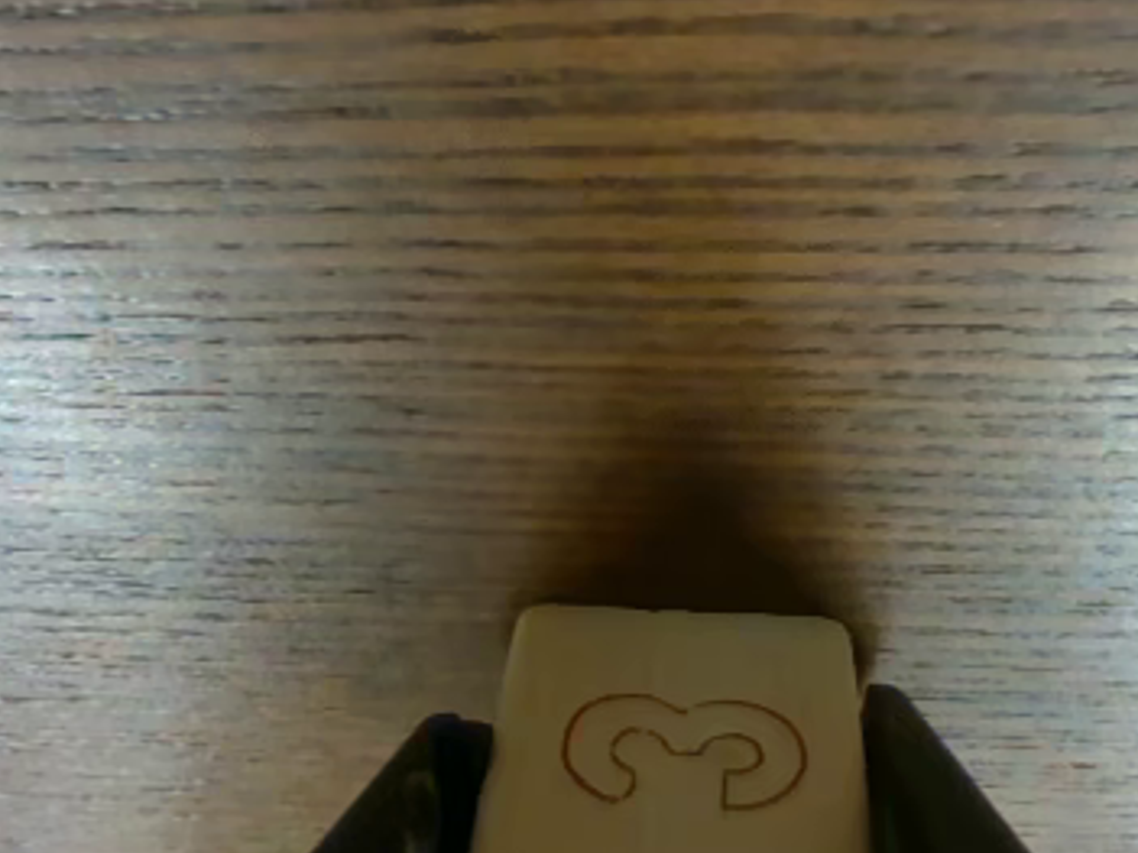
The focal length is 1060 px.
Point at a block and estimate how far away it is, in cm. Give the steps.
Position in the image: (669, 848)
Edge pixels: (484, 791), (864, 791)
Span in pixels = 864 - 484 = 380 px
Actual span ≈ 2.8 cm
Depth = focal length * actual span / span in pixels = 1060 * 2.8 / 380 = 7.8 cm
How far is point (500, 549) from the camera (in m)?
0.09
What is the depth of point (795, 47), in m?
0.06
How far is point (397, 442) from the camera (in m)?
0.09
